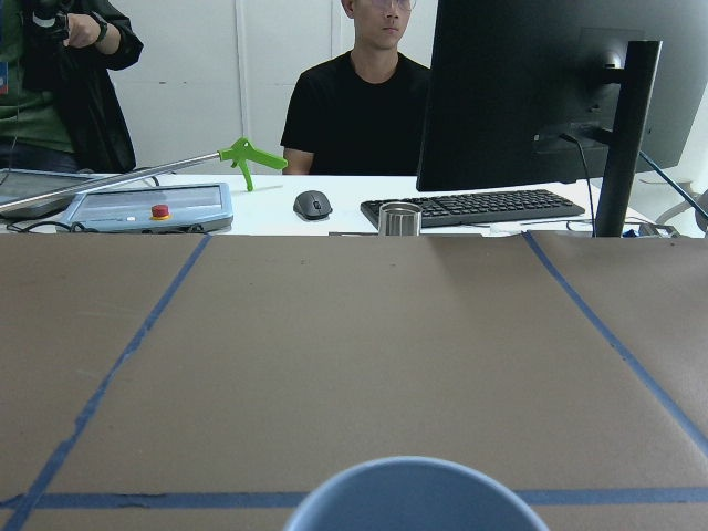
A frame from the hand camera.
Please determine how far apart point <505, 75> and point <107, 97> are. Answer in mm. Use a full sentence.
The straight-line distance between point <505, 75> and point <107, 97> is 1389 mm.
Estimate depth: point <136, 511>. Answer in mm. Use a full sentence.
Seen from the camera, point <136, 511> lies at a depth of 270 mm.
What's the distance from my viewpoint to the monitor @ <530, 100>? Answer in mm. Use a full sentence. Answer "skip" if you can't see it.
From the lens, the monitor @ <530, 100> is about 696 mm away.
